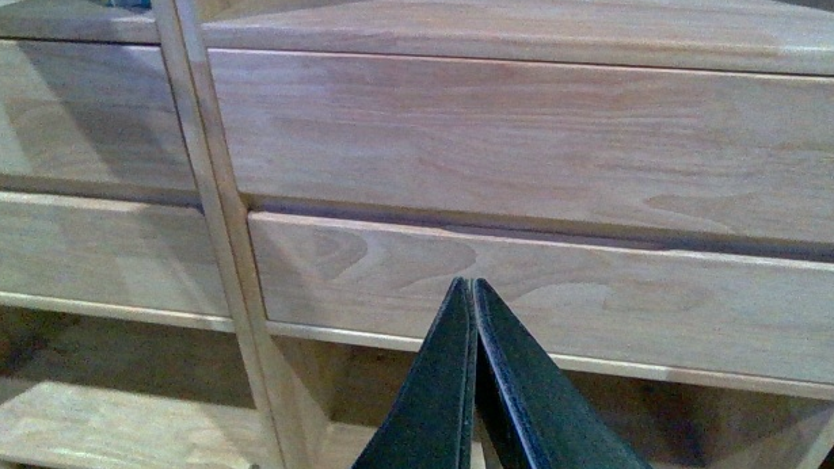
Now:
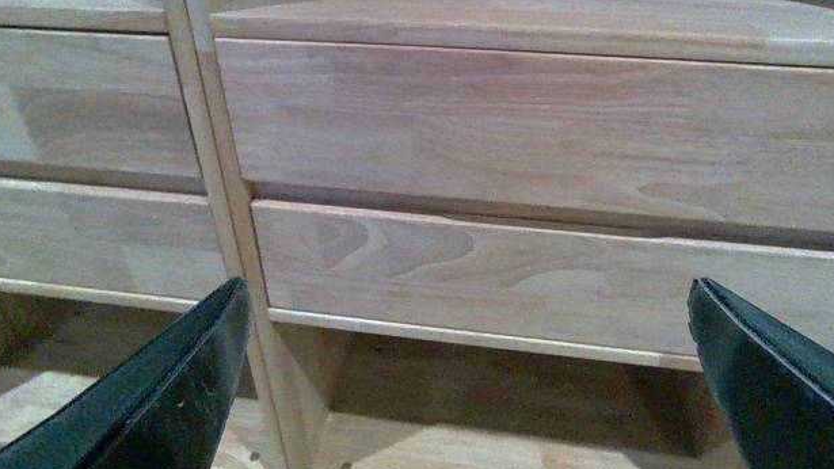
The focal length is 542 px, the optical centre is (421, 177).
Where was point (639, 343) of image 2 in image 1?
[645, 357]
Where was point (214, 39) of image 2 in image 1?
[208, 50]
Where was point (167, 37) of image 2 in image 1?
[159, 47]
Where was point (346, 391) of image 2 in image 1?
[347, 401]
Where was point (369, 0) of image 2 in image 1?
[367, 8]
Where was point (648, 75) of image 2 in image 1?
[655, 84]
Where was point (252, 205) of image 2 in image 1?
[249, 217]
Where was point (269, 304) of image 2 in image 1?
[267, 317]
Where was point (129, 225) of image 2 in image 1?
[123, 238]
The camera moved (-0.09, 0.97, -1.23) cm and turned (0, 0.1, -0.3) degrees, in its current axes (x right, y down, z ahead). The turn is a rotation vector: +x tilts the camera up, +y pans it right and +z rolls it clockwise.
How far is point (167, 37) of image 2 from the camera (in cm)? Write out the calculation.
Match in image 1: (159, 47)
Lens distortion: small
Without the rotation = (159, 47) rotated by (0, -0.1, 0.3) degrees = (159, 46)
Shift in y = 46 - 37 = 9 px, too small to triangulate
Depth ≈ 42.3 cm
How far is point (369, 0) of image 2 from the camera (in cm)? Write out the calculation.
Match in image 1: (367, 8)
Lens distortion: small
Without the rotation = (367, 8) rotated by (0, -0.1, 0.3) degrees = (367, 8)
Shift in y = 8 - 0 = 8 px, too small to triangulate
Depth ≈ 44.9 cm
